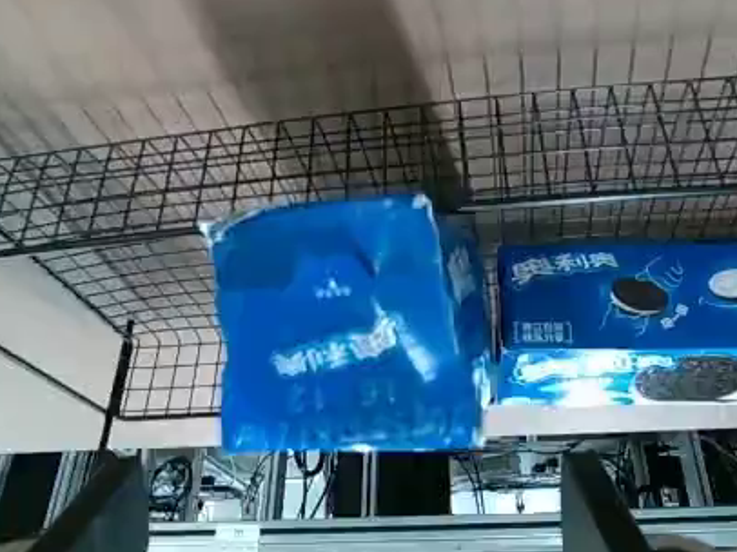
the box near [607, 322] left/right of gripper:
right
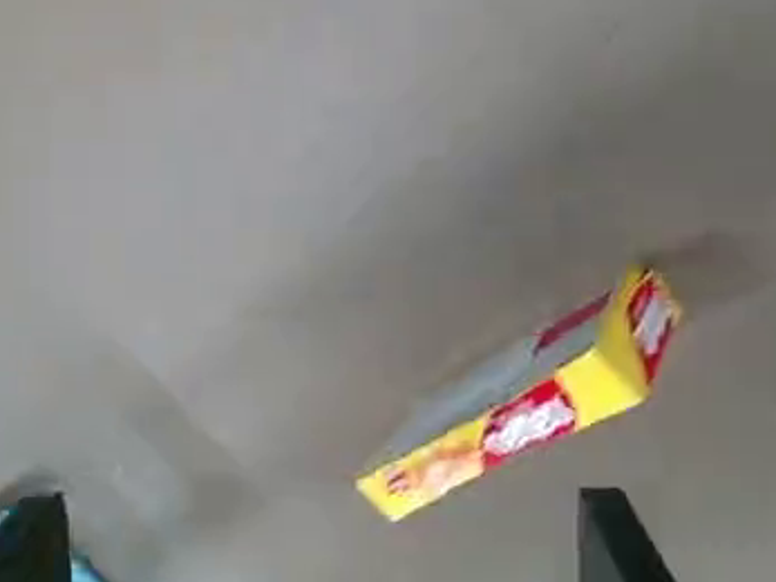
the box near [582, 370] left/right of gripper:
right
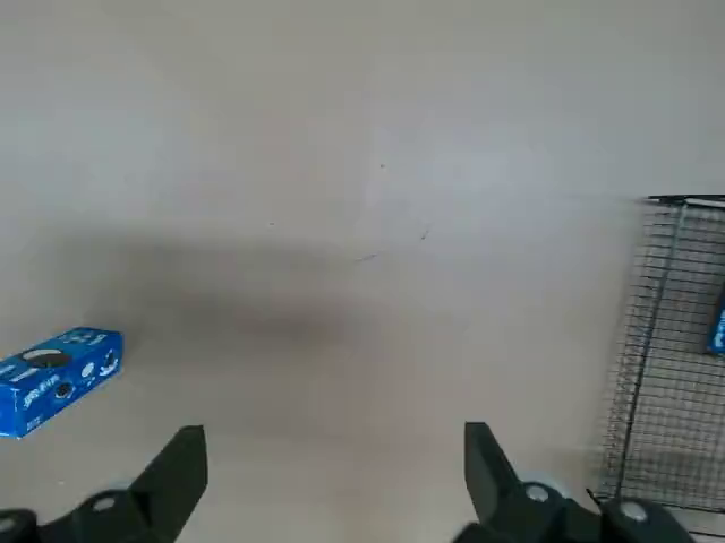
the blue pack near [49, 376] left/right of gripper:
left
